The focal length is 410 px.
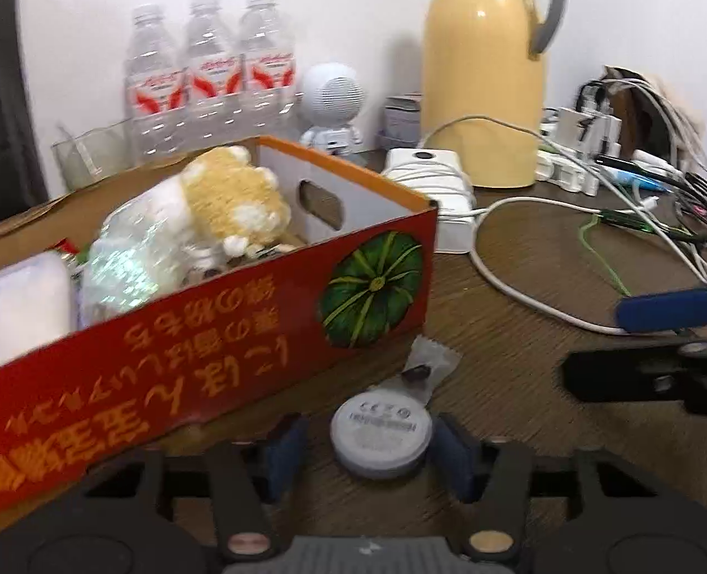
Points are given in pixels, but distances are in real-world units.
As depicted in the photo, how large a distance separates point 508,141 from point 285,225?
0.860ft

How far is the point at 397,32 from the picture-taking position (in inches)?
19.85

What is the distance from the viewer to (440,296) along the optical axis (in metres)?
0.251

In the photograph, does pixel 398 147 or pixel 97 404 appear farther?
pixel 398 147

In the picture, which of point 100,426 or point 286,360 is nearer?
point 100,426

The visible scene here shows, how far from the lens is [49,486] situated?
0.128 m

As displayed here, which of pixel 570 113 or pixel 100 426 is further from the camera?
pixel 570 113

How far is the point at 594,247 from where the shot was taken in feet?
1.019

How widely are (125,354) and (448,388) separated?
14.0cm

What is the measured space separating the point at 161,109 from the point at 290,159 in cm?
16.9

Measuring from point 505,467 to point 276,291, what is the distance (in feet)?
0.348

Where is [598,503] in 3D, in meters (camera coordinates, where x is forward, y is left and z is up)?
(0.060, -0.046, -0.040)

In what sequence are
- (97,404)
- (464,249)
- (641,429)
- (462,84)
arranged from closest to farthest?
(97,404) → (641,429) → (464,249) → (462,84)

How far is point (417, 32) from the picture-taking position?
0.518 m

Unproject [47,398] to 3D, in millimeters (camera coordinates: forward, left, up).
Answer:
(116, 111, -37)

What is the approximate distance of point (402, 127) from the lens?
0.527 metres

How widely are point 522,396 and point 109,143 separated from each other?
44.3 cm

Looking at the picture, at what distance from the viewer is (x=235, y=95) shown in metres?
0.392

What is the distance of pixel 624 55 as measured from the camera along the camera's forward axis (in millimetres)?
734

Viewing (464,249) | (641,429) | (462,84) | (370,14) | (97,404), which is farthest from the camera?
(370,14)

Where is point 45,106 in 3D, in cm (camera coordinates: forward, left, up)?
(32.0, 32.9, 20.0)

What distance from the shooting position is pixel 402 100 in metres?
0.516

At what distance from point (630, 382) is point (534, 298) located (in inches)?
5.86
